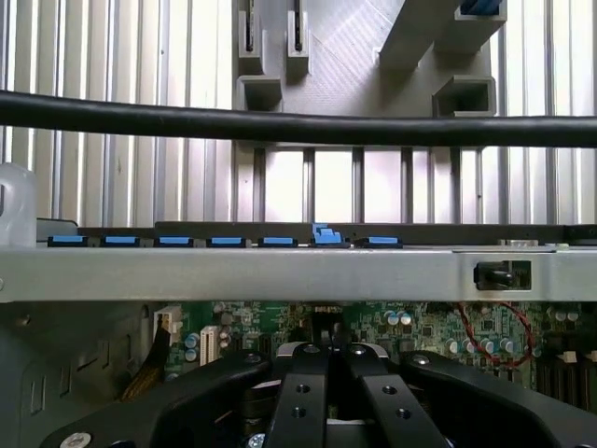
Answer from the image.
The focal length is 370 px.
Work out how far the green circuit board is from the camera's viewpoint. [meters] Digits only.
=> 0.269
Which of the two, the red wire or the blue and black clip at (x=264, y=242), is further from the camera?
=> red wire
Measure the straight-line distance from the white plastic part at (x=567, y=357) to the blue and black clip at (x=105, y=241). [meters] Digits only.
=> 0.298
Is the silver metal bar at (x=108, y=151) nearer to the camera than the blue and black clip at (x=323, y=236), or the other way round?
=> blue and black clip
